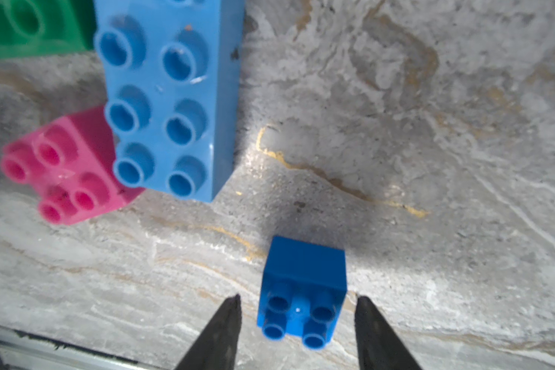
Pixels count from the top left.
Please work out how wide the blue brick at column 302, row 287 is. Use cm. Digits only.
3
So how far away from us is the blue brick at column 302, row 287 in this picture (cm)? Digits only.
9
